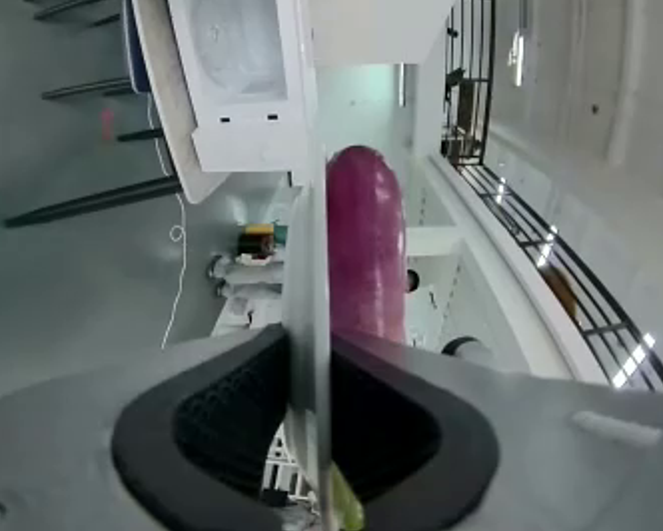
true distance the surface at (52, 140) to the surface at (82, 414) (inches) = 49
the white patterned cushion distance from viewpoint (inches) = can't see any white patterned cushion
measured depth of the eggplant (inches) = 5
